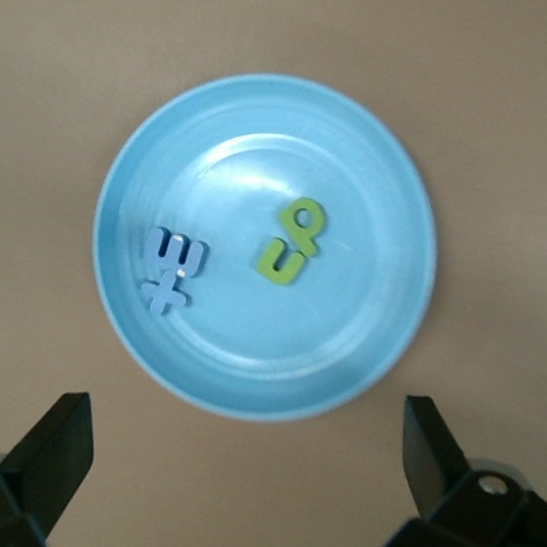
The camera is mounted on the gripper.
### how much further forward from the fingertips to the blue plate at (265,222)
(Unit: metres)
0.166 m

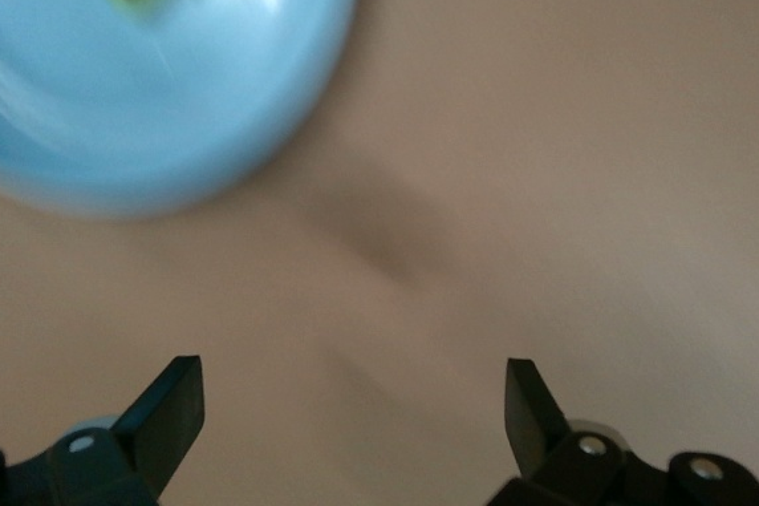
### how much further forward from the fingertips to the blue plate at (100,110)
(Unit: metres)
0.053 m

